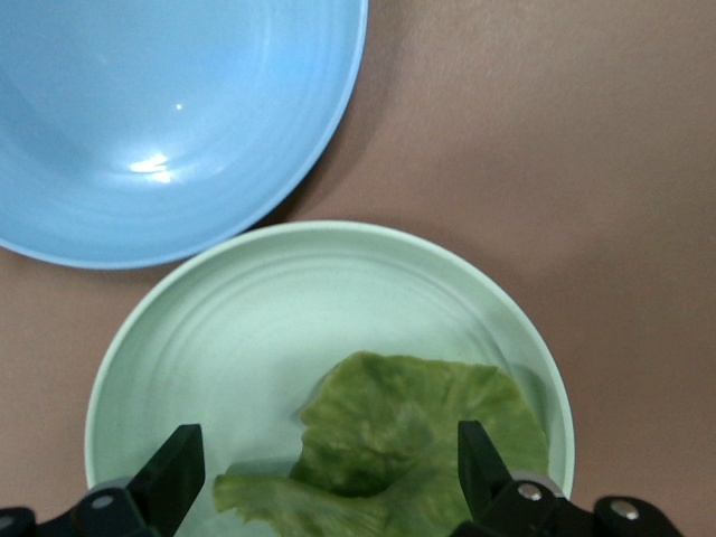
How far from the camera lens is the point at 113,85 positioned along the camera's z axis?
0.584 ft

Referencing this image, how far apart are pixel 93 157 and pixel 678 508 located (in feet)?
1.01

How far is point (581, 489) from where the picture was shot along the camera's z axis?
0.20 meters

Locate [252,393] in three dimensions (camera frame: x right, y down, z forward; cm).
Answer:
(-4.9, 5.5, 19.4)

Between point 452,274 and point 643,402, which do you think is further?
point 643,402

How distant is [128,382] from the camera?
0.18 metres

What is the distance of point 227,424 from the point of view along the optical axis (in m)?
0.20

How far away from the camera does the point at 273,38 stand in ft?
0.56

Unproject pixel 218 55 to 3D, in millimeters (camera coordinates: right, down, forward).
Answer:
(-57, -87, 174)

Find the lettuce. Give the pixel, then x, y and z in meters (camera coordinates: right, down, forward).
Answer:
[391,454], at (0.013, 0.081, 0.190)

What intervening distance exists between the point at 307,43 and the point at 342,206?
65 millimetres

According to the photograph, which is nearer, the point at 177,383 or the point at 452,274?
the point at 452,274

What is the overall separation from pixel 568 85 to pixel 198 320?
185 mm

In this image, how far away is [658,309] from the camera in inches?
7.52

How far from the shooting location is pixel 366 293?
184mm

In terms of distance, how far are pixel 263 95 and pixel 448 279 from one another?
0.10 metres

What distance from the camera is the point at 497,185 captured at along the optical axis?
18.6 centimetres
